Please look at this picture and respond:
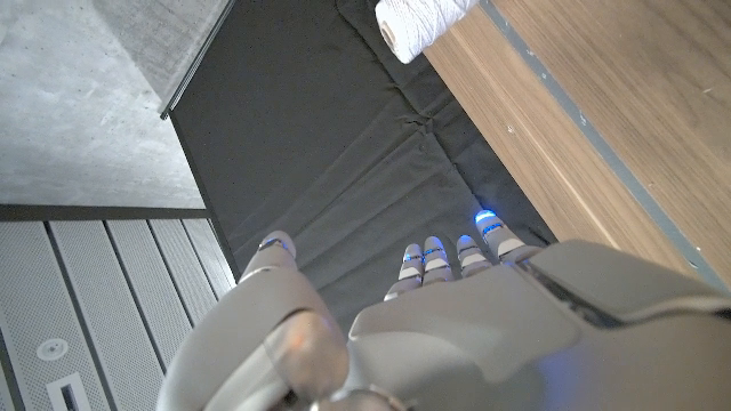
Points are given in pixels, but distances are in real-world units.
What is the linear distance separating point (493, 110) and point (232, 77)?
90.0 centimetres

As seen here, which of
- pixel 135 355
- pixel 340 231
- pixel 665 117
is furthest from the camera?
pixel 135 355

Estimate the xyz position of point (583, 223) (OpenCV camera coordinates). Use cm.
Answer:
(28.5, 0.6, 33.3)

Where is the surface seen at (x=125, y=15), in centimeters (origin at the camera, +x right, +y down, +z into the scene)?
(-74.7, -57.6, 78.3)

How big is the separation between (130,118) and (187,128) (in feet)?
0.88

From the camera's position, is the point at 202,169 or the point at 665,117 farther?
the point at 202,169

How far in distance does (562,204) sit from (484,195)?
21.8 cm

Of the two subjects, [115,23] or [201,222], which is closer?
[115,23]

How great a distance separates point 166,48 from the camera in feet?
3.00

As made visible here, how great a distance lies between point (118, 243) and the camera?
1.30 meters

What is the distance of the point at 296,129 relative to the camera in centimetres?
78.4

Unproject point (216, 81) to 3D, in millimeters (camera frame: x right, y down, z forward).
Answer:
(-554, -463, 934)

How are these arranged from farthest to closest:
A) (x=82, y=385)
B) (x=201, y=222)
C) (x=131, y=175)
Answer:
1. (x=201, y=222)
2. (x=131, y=175)
3. (x=82, y=385)

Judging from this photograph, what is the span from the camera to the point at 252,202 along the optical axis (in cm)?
86.1

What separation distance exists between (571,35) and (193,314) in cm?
176.1

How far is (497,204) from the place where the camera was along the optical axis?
1.845ft

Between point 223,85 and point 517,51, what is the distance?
99.2 centimetres

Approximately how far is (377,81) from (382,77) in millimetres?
15

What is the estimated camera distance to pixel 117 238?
131.4 cm

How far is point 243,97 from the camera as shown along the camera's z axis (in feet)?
2.87

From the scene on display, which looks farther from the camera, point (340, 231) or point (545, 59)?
point (340, 231)

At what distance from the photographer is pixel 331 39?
2.348 feet

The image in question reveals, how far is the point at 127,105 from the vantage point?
1.00m
